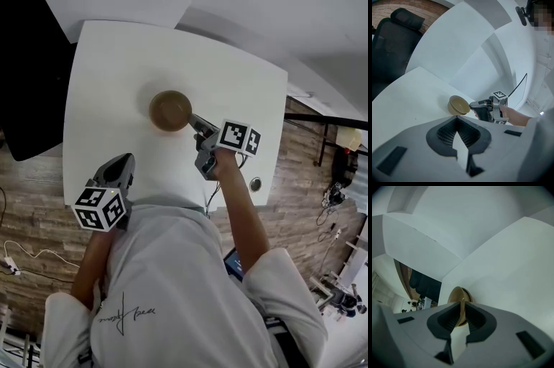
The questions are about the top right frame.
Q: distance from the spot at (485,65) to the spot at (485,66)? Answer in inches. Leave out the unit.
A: 0.4
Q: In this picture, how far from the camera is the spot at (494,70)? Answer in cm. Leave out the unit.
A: 75.1
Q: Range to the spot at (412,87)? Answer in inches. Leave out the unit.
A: 6.7
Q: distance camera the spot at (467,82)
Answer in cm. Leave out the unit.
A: 75.8
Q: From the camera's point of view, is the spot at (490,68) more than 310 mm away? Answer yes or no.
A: Yes.
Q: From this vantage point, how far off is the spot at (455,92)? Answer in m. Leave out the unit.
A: 0.486
